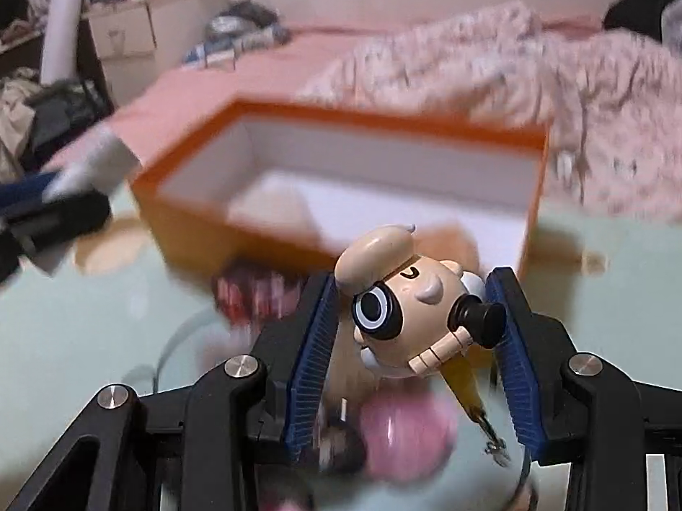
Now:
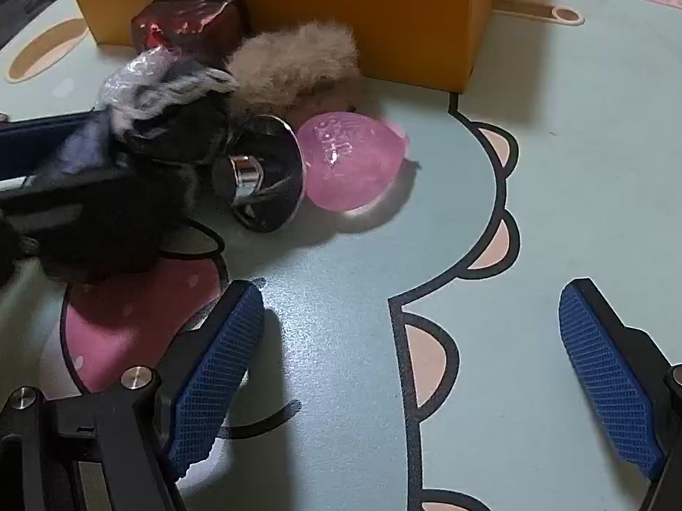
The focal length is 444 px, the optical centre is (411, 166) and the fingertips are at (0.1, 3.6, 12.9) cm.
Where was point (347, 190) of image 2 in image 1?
[405, 468]
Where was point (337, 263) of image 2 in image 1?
out of view
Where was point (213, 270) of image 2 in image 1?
out of view
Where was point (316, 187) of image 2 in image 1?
[379, 462]
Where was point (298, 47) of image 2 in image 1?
[366, 360]
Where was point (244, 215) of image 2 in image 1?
[326, 472]
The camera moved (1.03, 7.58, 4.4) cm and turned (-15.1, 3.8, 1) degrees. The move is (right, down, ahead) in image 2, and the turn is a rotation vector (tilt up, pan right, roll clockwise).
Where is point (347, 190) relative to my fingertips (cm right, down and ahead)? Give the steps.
Same point in image 1: (405, 468)
Lens distortion: too large to triangulate
Depth: about 13.9 cm
Right of the camera = (x - centre x) * depth / focal length = (347 - 411) * 13.9 / 444 = -2.0 cm
Down from the camera = (y - centre y) * depth / focal length = (190 - 166) * 13.9 / 444 = 0.8 cm
Offset = (right, down, depth) - fingertips = (-2.0, 0.8, 13.9) - (0.1, 3.6, 12.9) = (-2.1, -2.8, 1.0) cm
Would the fingertips close on that exact spot? no
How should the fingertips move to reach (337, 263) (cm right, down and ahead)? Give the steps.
Same point in image 1: out of view, so can't triangulate
Depth: about 13.0 cm
Right of the camera = (x - centre x) * depth / focal length = (337 - 411) * 13.0 / 444 = -2.2 cm
Down from the camera = (y - centre y) * depth / focal length = (263 - 166) * 13.0 / 444 = 2.8 cm
Offset = (right, down, depth) - fingertips = (-2.2, 2.8, 13.0) - (0.1, 3.6, 12.9) = (-2.3, -0.8, 0.1) cm
Would the fingertips close on that exact spot? maybe
